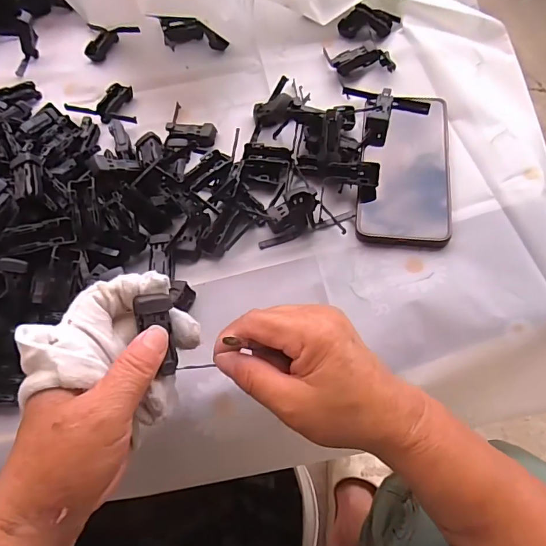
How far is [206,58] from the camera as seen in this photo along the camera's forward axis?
501mm

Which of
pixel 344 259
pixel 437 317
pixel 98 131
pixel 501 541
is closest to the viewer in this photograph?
pixel 501 541

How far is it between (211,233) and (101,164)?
109 mm

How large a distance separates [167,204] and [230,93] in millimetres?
158

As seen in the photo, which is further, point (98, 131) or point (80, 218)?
point (98, 131)

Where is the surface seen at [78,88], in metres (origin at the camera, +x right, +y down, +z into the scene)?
(-0.214, -0.203, 0.490)

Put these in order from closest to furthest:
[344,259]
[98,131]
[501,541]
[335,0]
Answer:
[501,541], [344,259], [98,131], [335,0]

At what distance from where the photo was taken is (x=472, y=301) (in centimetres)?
32.2

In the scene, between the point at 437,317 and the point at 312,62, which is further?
the point at 312,62

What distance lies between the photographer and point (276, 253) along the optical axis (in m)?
0.37

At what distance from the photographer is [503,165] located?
15.06 inches

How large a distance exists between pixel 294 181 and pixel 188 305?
0.15 metres

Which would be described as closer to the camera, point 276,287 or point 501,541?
point 501,541

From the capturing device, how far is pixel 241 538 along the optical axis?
0.43 meters

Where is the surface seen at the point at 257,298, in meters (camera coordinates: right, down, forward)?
(-0.012, 0.021, 0.359)

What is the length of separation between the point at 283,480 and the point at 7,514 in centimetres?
31.6

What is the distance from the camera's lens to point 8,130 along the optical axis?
38.9 cm

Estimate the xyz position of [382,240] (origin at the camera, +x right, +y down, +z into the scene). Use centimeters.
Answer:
(9.2, -2.7, 37.0)

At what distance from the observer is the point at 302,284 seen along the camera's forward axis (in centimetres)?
35.3

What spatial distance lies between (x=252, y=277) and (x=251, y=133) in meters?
0.16

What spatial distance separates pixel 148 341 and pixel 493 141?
0.35 meters

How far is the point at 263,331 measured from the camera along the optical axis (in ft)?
0.82

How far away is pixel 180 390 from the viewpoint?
31.9cm
